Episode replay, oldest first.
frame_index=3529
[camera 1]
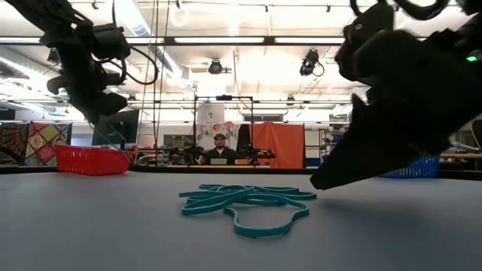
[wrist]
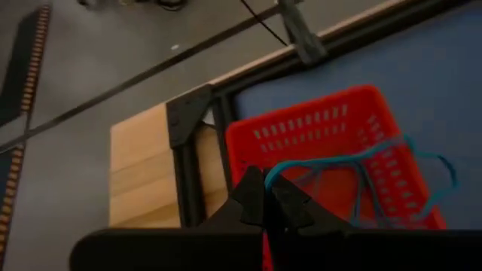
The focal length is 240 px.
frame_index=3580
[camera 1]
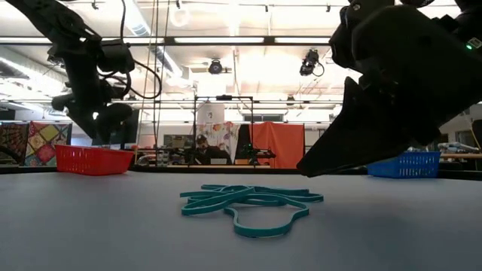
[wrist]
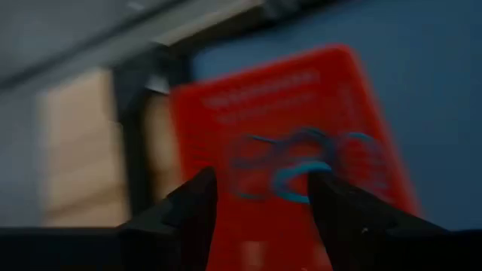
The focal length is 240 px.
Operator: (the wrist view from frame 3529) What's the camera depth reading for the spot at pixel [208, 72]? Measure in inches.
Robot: 60.6in.
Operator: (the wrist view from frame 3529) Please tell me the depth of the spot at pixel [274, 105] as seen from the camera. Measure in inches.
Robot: 10.3in.
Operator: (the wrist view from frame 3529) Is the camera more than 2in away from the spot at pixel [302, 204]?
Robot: Yes.
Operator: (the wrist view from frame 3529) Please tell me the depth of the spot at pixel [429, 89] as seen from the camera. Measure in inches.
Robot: 8.3in.
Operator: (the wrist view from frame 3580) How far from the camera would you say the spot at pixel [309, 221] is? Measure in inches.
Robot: 7.1in.
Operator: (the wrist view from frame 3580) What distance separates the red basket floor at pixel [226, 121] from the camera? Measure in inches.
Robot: 7.8in.
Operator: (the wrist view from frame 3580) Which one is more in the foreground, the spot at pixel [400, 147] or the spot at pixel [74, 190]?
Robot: The spot at pixel [400, 147].
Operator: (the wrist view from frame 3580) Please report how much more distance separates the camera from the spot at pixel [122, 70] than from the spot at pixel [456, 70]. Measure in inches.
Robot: 2.6in.
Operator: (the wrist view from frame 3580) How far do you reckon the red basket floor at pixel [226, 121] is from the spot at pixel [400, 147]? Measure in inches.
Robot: 5.1in.
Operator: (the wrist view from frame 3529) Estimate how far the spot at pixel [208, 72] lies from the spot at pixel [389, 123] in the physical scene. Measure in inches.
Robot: 57.9in.
